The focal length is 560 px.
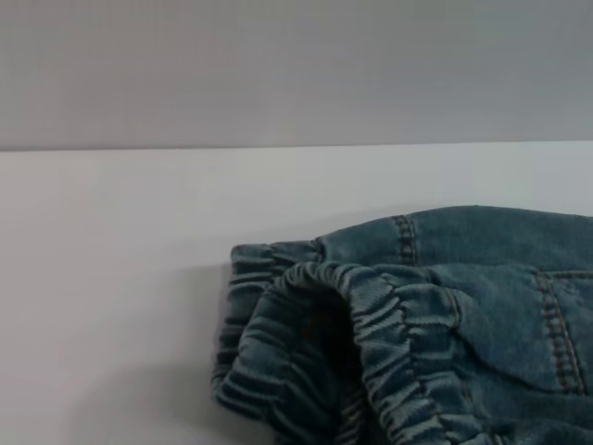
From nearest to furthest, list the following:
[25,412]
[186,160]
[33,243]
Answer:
[25,412]
[33,243]
[186,160]

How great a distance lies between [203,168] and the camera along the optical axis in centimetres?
32.4

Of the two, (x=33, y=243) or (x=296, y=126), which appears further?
(x=296, y=126)

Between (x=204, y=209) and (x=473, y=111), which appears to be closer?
(x=204, y=209)

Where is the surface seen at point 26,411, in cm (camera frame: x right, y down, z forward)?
(-10.1, 7.2, 21.9)

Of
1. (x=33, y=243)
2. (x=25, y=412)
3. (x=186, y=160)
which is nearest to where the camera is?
(x=25, y=412)

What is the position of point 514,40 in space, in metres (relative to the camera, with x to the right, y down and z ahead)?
(0.128, -0.106, 0.325)

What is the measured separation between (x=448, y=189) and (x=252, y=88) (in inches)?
5.25

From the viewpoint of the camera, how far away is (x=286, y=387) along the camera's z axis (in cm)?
22.1

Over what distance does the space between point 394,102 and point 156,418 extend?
22.4cm

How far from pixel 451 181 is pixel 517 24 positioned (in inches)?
3.73

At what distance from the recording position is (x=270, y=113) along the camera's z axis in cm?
33.2

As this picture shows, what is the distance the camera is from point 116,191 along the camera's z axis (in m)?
0.30

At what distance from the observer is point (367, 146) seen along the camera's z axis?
363 mm

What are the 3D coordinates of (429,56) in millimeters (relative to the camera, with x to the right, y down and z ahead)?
(79, -96, 323)

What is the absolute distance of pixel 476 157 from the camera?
0.37 meters

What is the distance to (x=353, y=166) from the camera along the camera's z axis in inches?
13.63

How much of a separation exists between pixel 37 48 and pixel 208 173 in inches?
4.15

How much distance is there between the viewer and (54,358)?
0.23 m

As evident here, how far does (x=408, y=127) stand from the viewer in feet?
1.18

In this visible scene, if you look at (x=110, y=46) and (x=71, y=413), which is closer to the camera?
(x=71, y=413)

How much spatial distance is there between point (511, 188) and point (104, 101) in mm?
247

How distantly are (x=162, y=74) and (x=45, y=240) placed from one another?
4.11 inches
